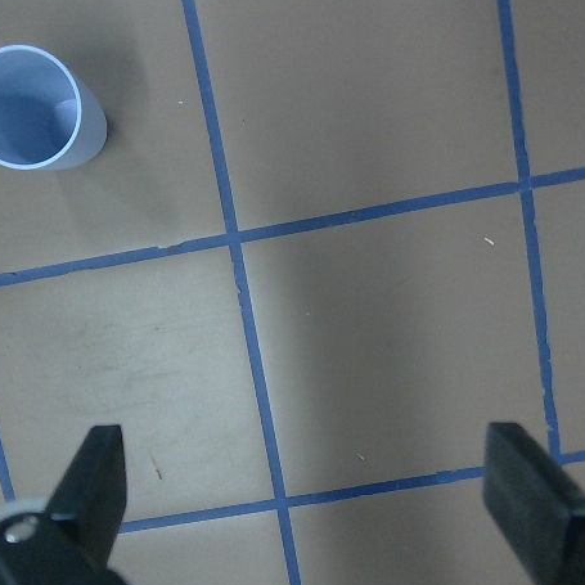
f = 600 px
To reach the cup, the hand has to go left.
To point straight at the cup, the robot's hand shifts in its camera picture up.
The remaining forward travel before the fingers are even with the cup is 0.34 m.
